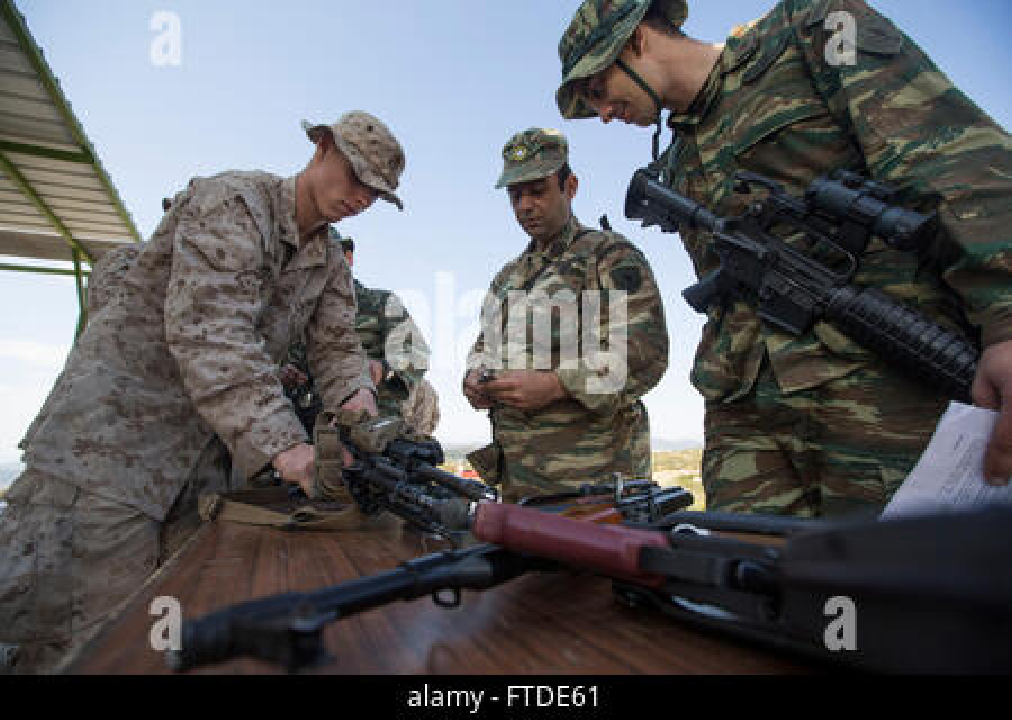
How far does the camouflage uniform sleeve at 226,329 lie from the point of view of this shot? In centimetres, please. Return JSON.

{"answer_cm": 105.3}

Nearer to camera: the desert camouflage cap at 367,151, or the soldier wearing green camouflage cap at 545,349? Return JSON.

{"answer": "desert camouflage cap"}

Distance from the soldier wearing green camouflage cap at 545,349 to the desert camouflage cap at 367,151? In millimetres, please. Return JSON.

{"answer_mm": 691}

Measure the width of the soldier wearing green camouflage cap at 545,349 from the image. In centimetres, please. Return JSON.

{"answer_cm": 52.4}

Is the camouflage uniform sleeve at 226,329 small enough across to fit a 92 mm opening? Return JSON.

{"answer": false}

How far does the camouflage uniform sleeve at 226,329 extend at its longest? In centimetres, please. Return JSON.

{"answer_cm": 49.8}

